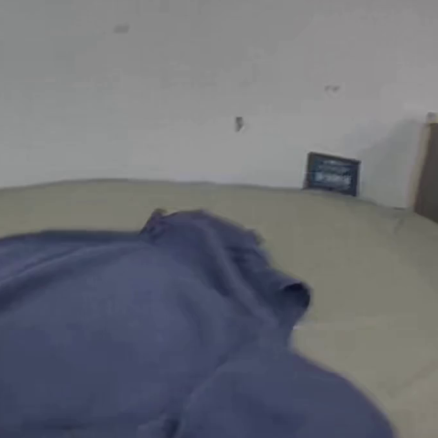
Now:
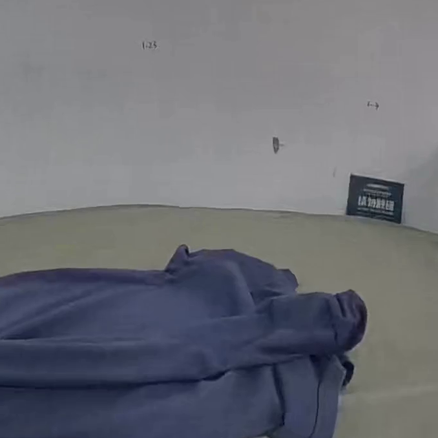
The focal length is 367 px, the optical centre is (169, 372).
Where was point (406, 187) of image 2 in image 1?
[361, 163]
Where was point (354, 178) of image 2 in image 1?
[312, 155]
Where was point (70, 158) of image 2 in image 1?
[41, 136]
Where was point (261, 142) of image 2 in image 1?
[225, 121]
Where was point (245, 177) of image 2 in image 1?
[209, 153]
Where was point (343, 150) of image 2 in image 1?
[302, 129]
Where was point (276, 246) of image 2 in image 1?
[240, 214]
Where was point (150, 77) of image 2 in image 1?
[120, 58]
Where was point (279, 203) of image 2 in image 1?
[241, 178]
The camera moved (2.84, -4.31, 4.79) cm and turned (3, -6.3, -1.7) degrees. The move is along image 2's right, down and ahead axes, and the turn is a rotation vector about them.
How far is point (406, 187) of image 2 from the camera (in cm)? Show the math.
In image 1: (361, 163)
Lens distortion: too large to triangulate
Depth: about 82.8 cm
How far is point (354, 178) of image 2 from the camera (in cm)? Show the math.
In image 1: (312, 155)
Lens distortion: too large to triangulate
Depth: about 85.0 cm
